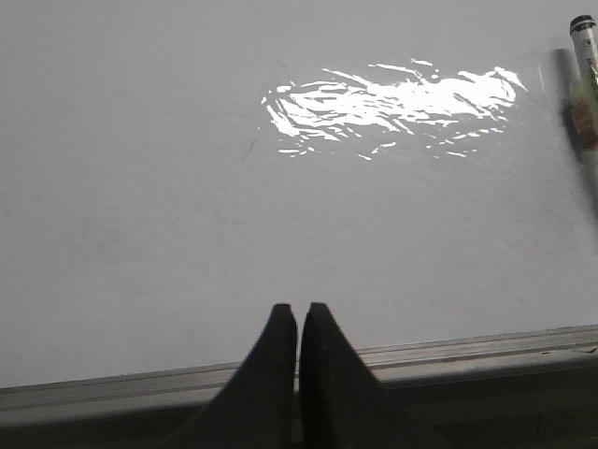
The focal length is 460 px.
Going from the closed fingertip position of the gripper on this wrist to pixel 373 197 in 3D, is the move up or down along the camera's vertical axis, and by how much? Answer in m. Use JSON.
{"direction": "up", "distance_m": 0.038}

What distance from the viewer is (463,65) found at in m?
0.299

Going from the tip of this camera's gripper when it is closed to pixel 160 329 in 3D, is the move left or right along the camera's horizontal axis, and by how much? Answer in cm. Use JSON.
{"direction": "left", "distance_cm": 7.2}

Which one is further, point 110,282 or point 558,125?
point 558,125

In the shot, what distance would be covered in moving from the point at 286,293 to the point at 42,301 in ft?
0.415

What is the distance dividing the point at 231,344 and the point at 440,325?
112 millimetres

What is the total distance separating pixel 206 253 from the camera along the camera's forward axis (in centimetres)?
25.3

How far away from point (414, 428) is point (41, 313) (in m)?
0.229

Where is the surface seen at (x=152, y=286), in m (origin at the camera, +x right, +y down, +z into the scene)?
(-0.078, 0.043, 0.247)

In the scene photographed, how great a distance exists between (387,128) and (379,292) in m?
0.100

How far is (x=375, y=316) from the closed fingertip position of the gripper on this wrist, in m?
0.141

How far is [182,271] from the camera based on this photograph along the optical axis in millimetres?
250

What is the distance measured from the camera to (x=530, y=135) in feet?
0.940

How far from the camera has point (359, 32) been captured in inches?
11.90

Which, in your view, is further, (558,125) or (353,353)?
(558,125)

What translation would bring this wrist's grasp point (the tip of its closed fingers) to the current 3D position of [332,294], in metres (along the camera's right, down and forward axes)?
(0.018, 0.015, 0.135)

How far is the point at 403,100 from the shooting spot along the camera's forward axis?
29.0 centimetres

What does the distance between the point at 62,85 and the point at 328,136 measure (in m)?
0.163

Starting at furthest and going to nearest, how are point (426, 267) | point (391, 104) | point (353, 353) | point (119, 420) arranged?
1. point (391, 104)
2. point (426, 267)
3. point (119, 420)
4. point (353, 353)

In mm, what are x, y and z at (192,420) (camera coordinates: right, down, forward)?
(-15, 31, 67)

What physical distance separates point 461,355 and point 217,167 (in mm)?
169

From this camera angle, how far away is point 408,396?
0.237 m

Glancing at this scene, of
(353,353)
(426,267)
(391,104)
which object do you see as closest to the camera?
(353,353)

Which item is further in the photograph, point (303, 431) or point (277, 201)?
point (277, 201)

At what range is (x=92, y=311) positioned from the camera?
0.790ft

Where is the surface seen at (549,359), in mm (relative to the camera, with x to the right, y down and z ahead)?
(133, 81, 246)

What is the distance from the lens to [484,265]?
260mm
